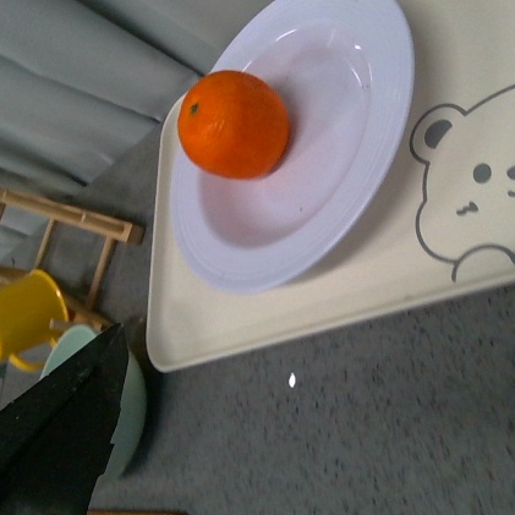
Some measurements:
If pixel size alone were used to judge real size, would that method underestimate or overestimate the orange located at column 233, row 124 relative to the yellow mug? overestimate
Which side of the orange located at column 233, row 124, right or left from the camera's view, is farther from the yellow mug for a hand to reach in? right
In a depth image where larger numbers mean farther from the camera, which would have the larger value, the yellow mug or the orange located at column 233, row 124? the yellow mug
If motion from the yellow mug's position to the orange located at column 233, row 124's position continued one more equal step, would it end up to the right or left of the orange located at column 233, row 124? right
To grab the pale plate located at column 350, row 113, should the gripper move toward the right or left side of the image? right
